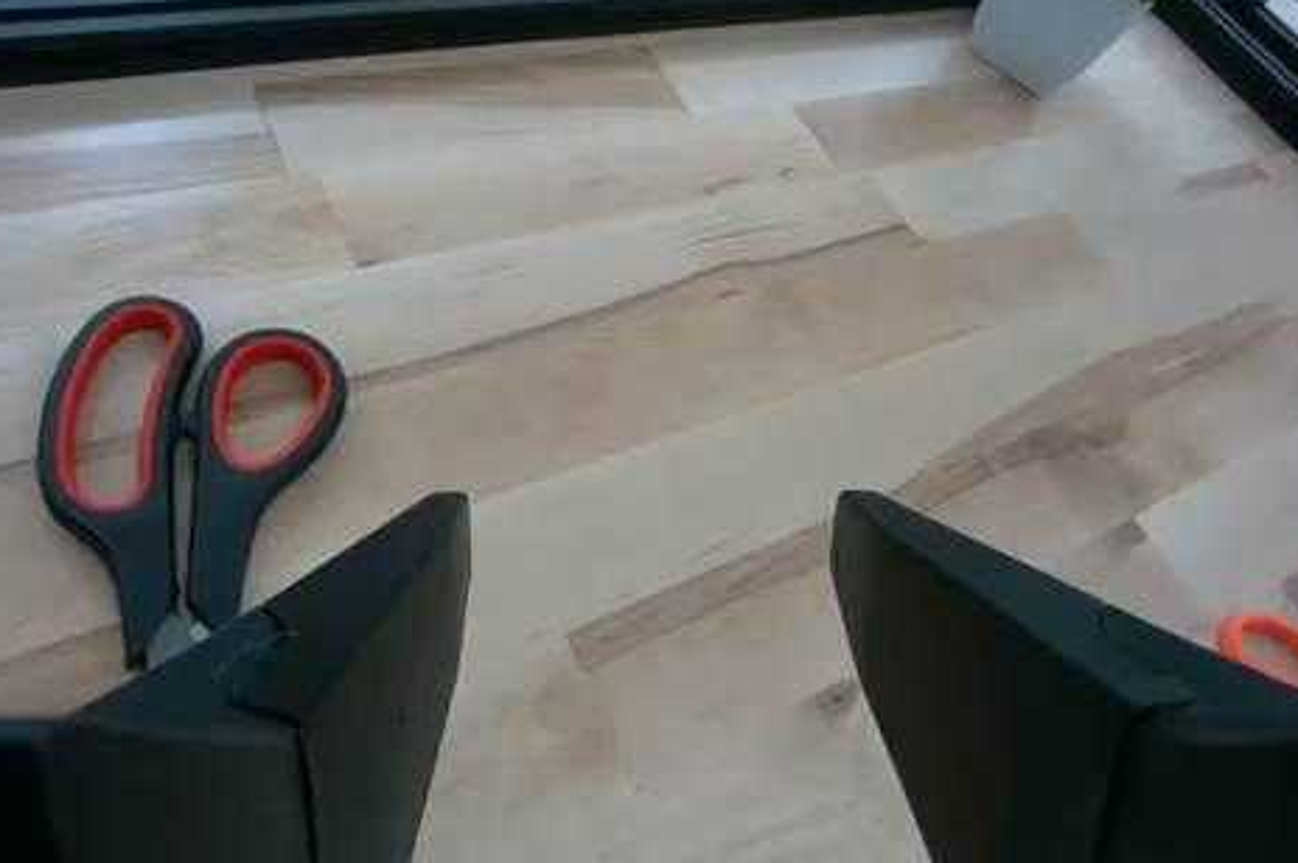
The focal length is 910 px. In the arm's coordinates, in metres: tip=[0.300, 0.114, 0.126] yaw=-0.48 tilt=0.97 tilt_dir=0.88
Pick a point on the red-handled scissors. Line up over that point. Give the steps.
Red-handled scissors: pixel (124, 528)
Spot straight below the gripper: (451, 755)
Error right in the image ~ -0.087 m
Error up in the image ~ 0.045 m
Image right, in the arm's axes = (cos(yaw), sin(yaw)) = (cos(-0.48), sin(-0.48)) = (0.887, -0.462)
Image up, in the arm's axes = (-sin(yaw), cos(yaw)) = (0.462, 0.887)
Move = error right * image right + error up * image up = -0.087 * (0.887, -0.462) + 0.045 * (0.462, 0.887) = (-0.056, 0.080) m
Goal = tip + move = (0.300, 0.114) + (-0.056, 0.080) = (0.244, 0.194) m
Length of the move = sqrt((-0.056)**2 + 0.080**2) = 0.098 m
Already lined up (within 0.02 m)? 0.098 >= 0.02, so no
